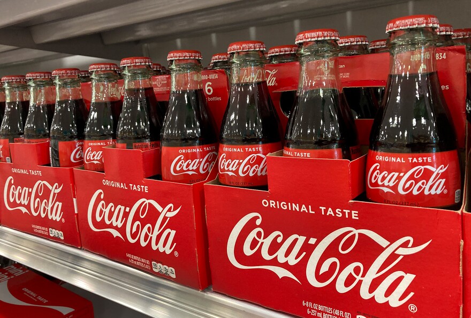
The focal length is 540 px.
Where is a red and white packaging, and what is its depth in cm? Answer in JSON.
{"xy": [341, 228], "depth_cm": 31.3}
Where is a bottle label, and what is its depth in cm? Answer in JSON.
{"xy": [414, 179], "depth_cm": 31.1}
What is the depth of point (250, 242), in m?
0.35
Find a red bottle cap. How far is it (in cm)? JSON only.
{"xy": [412, 22], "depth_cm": 30.4}
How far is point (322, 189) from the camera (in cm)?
31.5
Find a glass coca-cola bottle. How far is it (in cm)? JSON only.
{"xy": [412, 126], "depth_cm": 31.9}
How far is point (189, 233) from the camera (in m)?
0.38
